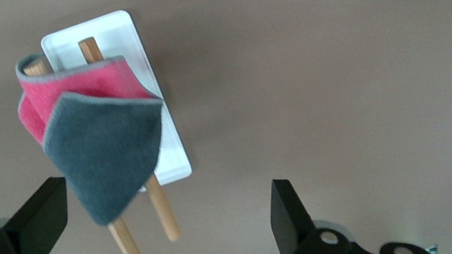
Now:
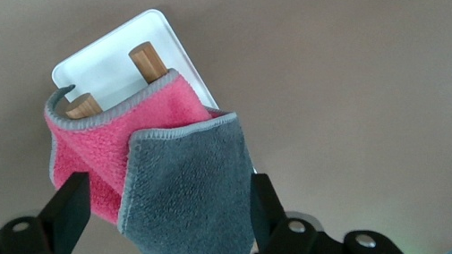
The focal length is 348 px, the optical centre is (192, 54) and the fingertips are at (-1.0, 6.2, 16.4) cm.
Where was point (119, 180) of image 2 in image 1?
[47, 119]
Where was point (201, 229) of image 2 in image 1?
[97, 167]
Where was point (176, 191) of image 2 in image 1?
[83, 138]
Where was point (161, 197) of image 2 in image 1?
[71, 137]
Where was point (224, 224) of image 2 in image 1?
[117, 170]
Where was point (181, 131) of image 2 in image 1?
[97, 100]
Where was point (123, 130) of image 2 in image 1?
[56, 89]
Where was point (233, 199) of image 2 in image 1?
[130, 157]
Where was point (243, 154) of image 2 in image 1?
[150, 129]
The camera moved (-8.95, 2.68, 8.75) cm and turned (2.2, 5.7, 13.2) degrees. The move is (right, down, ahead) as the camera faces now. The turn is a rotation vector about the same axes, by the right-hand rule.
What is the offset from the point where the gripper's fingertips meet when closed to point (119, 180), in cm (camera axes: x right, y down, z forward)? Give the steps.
Match in image 1: (47, 119)
Lens distortion: small
Corrected for the turn = (47, 119) rotated by (-2.2, -5.7, -13.2) degrees = (25, 174)
Shift in x = 25 − 119 = -94 px
Pixels from centre = 25 − 192 = -167 px
Depth = (focal length × move right − pixels from centre × move ahead) ÷ shift = (348 × (-8.95) − (-167) × 8.75) ÷ (-94) = (-3114.6 − (-1461.25)) ÷ (-94) = -1653.35 ÷ (-94) = 17.6 cm
Right of the camera = (x − centre x) × depth ÷ focal length = (119 − 192) × 17.6 ÷ 348 = -3.7 cm
Down from the camera = (y − centre y) × depth ÷ focal length = (180 − 54) × 17.6 ÷ 348 = 6.4 cm
From the fingertips = (right, down, depth) − fingertips = (-3.7, 6.4, 17.6) − (-1.0, 6.2, 16.4) = (-2.7, 0.2, 1.2) cm
Between the fingers? maybe
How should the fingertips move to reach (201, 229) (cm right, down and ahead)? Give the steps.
Match in image 1: (97, 167)
Lens distortion: small
Corrected for the turn = (97, 167) rotated by (-2.2, -5.7, -13.2) degrees = (89, 209)
Shift in x = 89 − 201 = -112 px
Pixels from centre = 89 − 192 = -103 px
Depth = (focal length × move right − pixels from centre × move ahead) ÷ shift = (348 × (-8.95) − (-103) × 8.75) ÷ (-112) = (-3114.6 − (-901.25)) ÷ (-112) = -2213.35 ÷ (-112) = 19.8 cm
Right of the camera = (x − centre x) × depth ÷ focal length = (201 − 192) × 19.8 ÷ 348 = 0.5 cm
Down from the camera = (y − centre y) × depth ÷ focal length = (229 − 54) × 19.8 ÷ 348 = 10.0 cm
From the fingertips = (right, down, depth) − fingertips = (0.5, 10.0, 19.8) − (-1.0, 6.2, 16.4) = (1.5, 3.8, 3.4) cm
Between the fingers? no
